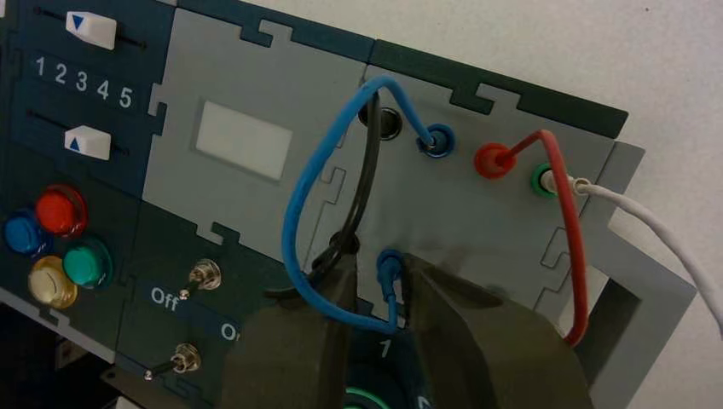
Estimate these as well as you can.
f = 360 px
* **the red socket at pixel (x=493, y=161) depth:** 0.144 meters
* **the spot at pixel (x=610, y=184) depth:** 0.138 meters
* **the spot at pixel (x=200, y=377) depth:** 0.208 meters
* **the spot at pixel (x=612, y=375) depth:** 0.148 meters
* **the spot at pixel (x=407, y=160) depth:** 0.158 meters
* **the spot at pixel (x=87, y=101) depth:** 0.202 meters
